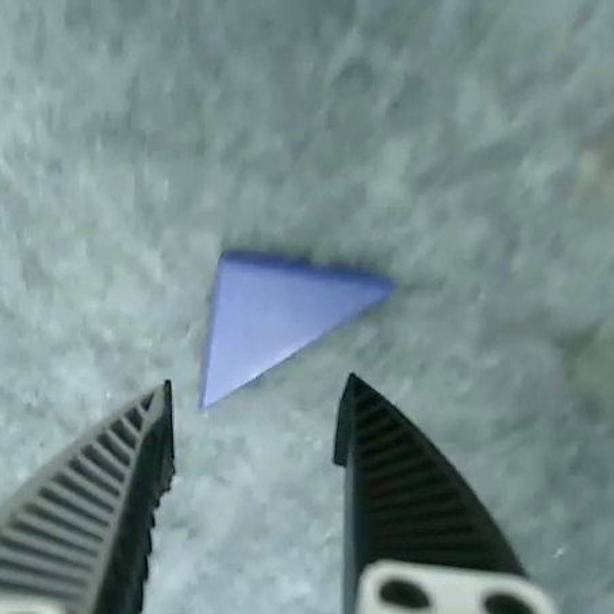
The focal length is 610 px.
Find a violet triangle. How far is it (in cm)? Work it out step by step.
Pixel: (283, 311)
Endpoints: (237, 250), (299, 350)
Size in the image = √((299 - 237)² + (350 - 250)²) = 118 px
Real size ≈ 3.2 cm
Depth = focal length · real size / size in the image = 610 · 3.2 / 118 = 16.5 cm
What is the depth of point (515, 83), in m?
0.15
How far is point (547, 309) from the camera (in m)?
0.17
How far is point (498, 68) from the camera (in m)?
0.15
